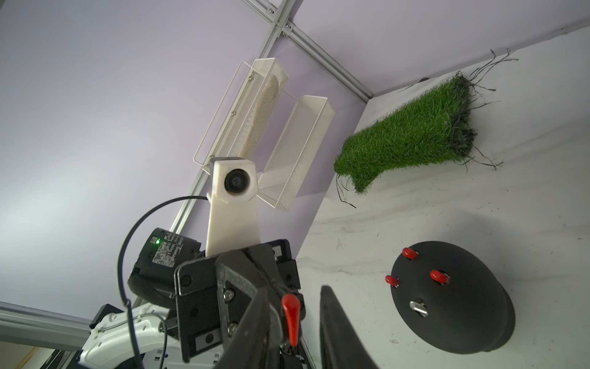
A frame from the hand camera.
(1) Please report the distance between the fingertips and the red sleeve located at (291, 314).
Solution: Something like 1.1 cm.
